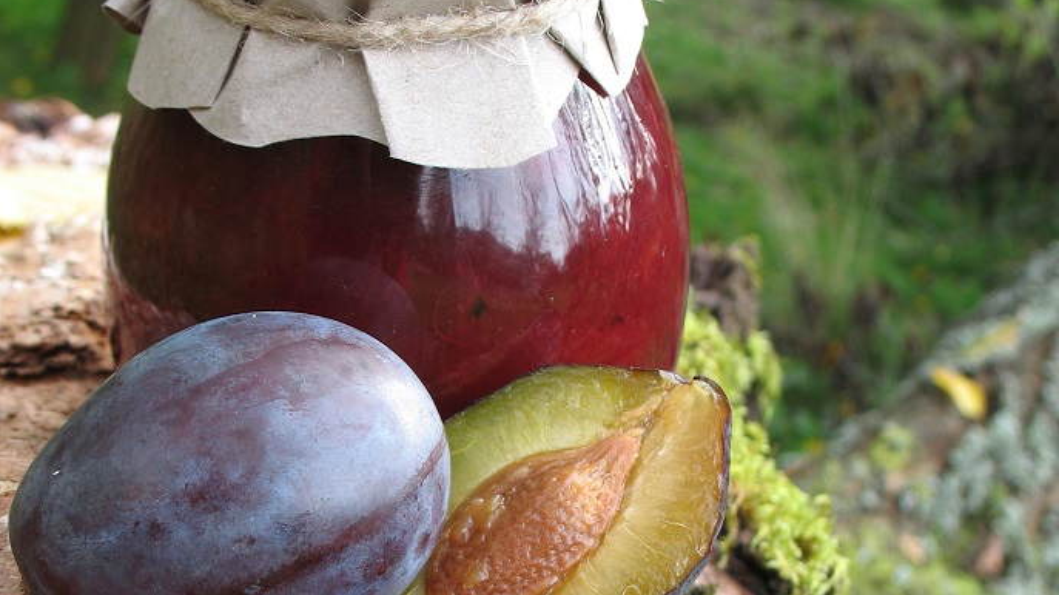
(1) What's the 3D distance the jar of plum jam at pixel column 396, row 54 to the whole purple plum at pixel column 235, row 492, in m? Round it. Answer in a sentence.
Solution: The real-world distance between the jar of plum jam at pixel column 396, row 54 and the whole purple plum at pixel column 235, row 492 is approximately 0.06 m.
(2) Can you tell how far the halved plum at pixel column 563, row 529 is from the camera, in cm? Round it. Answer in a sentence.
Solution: The range from the camera to the halved plum at pixel column 563, row 529 is 27 cm.
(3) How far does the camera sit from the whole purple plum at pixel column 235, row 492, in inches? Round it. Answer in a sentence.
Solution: The whole purple plum at pixel column 235, row 492 sits 10 in from the camera.
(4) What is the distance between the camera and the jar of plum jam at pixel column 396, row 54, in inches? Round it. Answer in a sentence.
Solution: In this image, the depth of the jar of plum jam at pixel column 396, row 54 is roughly 10 in.
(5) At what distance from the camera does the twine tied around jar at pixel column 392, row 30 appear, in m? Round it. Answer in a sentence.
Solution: Measured from the camera, the twine tied around jar at pixel column 392, row 30 is 0.26 m away.
